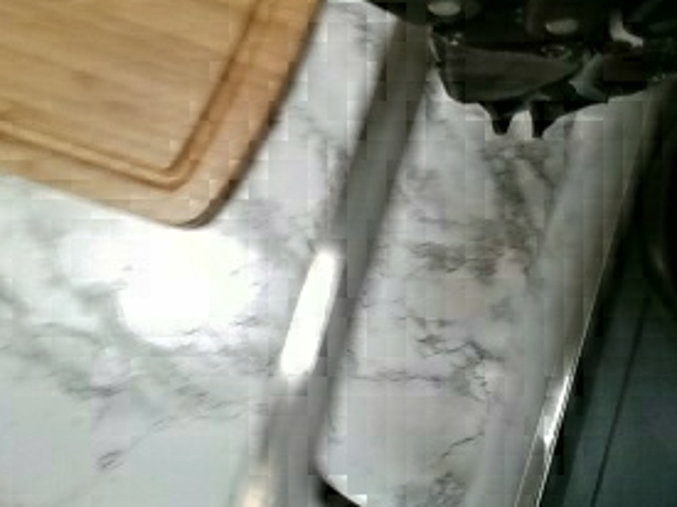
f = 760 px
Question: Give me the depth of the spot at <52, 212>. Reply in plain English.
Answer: The range from the camera to the spot at <52, 212> is 36.5 cm.

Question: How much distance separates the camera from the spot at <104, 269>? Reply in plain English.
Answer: The spot at <104, 269> appears at a camera distance of 36.4 cm.

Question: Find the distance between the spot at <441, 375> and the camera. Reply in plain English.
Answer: The spot at <441, 375> sits 36.6 cm from the camera.

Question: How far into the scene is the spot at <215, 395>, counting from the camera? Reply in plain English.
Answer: The range from the camera to the spot at <215, 395> is 36.4 cm.

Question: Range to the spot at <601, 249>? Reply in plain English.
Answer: The spot at <601, 249> has a depth from the camera of 33.1 cm.

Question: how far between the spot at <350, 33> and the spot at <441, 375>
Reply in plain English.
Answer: The straight-line distance between the spot at <350, 33> and the spot at <441, 375> is 17.3 cm.

